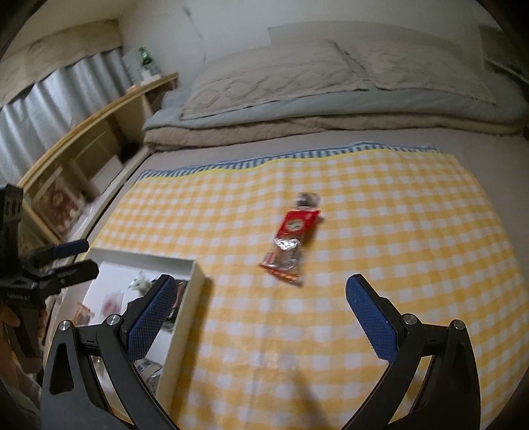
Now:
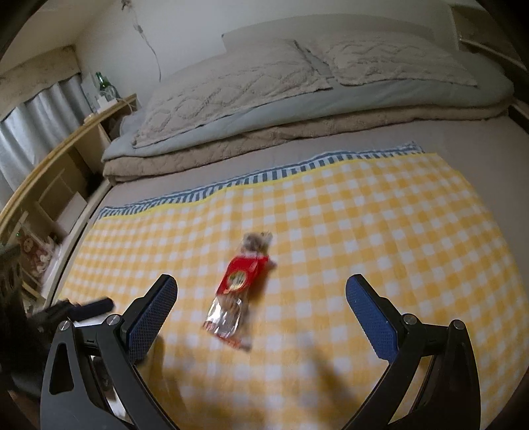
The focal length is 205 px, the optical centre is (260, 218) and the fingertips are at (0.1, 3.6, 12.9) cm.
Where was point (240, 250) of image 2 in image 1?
[295, 205]
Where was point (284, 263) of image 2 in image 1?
[330, 218]
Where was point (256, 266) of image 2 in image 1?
[310, 216]
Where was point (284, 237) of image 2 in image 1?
[329, 200]
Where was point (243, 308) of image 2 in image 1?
[298, 249]
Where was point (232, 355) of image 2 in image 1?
[286, 291]
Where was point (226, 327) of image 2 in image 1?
[284, 264]
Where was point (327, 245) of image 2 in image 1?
[364, 208]
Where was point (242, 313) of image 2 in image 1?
[296, 254]
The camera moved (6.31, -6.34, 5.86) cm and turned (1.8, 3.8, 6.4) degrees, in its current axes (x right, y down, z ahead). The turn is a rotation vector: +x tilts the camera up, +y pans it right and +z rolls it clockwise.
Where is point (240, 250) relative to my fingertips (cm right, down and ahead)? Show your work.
In image 1: (295, 205)
Lens distortion: small
With the camera's turn undone = (295, 205) rotated by (-1.8, -3.8, -6.4) degrees = (280, 209)
Disparity in y = 209 - 250 = -41 px
Pixels from centre = 209 - 218 = -9 px
Depth = (focal length * move down - pixels from centre * move ahead) / disparity = (205 * (-6.34) - (-9) * 5.86) / (-41) = (-1299.7 - (-52.74)) / (-41) = -1246.96 / (-41) = 30.4 cm
Right of the camera ≈ -2.9 cm
Down from the camera ≈ 4.9 cm
From the fingertips = (right, down, depth) - fingertips = (-2.9, 4.9, 30.4) - (0.1, 3.6, 12.9) = (-3.0, 1.3, 17.5) cm
Between the fingers? no
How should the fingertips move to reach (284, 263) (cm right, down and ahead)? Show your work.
In image 1: (330, 218)
Lens distortion: small
With the camera's turn undone = (330, 218) rotated by (-1.8, -3.8, -6.4) degrees = (315, 217)
Disparity in y = 217 - 263 = -46 px
Pixels from centre = 217 - 218 = -1 px
Depth = (focal length * move down - pixels from centre * move ahead) / disparity = (205 * (-6.34) - (-1) * 5.86) / (-46) = (-1299.7 - (-5.86)) / (-46) = -1293.84 / (-46) = 28.1 cm
Right of the camera ≈ 3.4 cm
Down from the camera ≈ 6.3 cm
From the fingertips = (right, down, depth) - fingertips = (3.4, 6.3, 28.1) - (0.1, 3.6, 12.9) = (3.3, 2.7, 15.2) cm
Between the fingers? no
